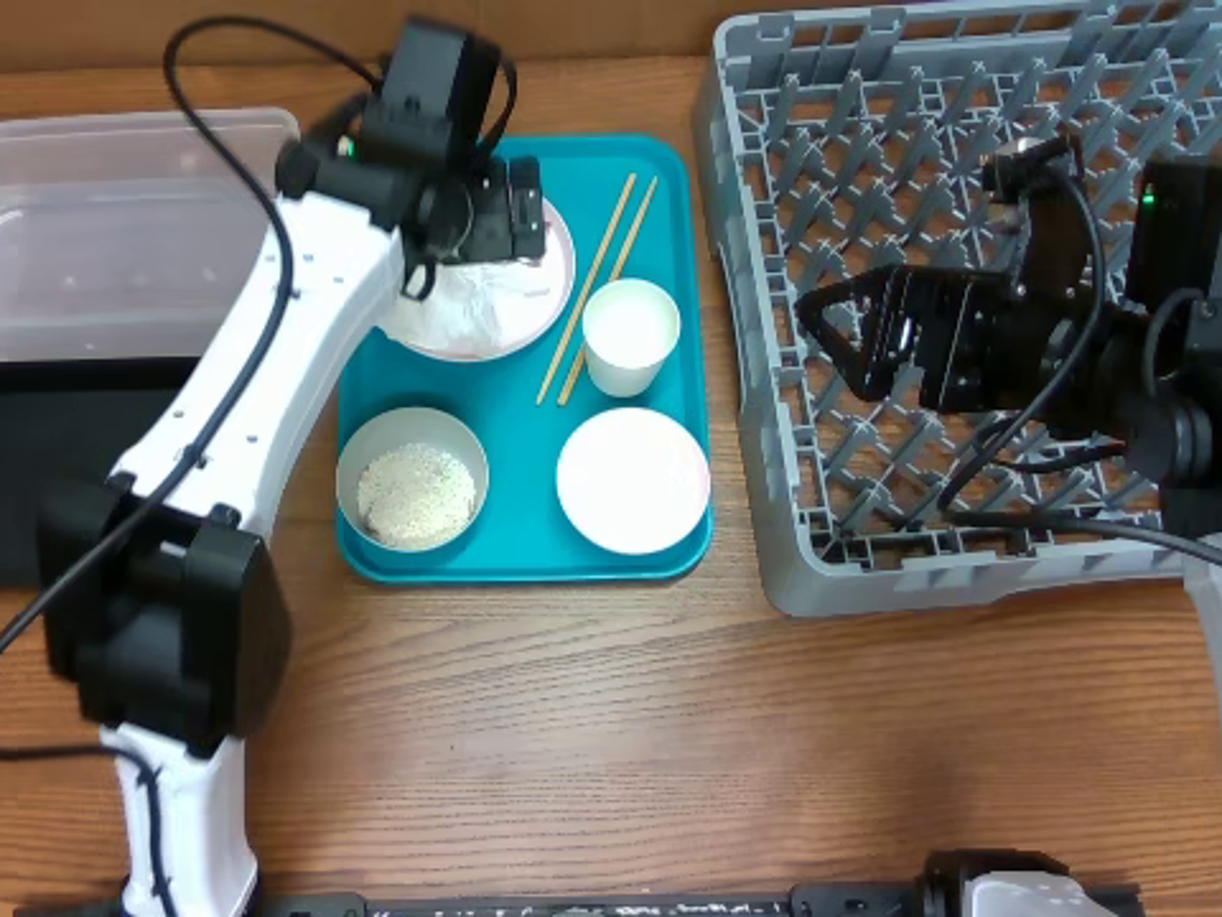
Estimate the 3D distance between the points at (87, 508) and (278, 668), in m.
0.12
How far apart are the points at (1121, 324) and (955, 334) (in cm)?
6.9
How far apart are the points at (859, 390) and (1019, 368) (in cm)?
7.3
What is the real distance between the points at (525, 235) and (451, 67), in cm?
16.8
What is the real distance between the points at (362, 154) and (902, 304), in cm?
27.0
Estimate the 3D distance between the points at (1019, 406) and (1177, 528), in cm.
12.2
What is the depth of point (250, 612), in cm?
47.4
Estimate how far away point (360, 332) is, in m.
0.57
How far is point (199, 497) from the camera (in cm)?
47.3
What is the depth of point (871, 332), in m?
0.56
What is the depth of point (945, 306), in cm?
54.8
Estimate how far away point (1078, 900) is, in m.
0.63
